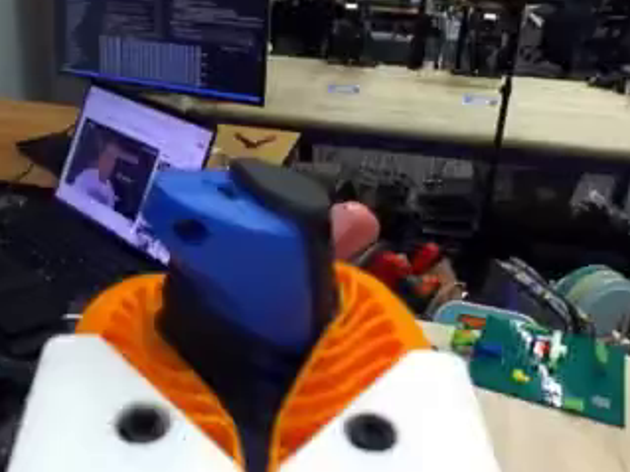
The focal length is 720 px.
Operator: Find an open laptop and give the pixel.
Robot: x=119, y=168
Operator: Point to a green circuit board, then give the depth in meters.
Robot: x=546, y=362, 0.85 m
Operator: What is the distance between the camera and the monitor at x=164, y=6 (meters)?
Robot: 1.57
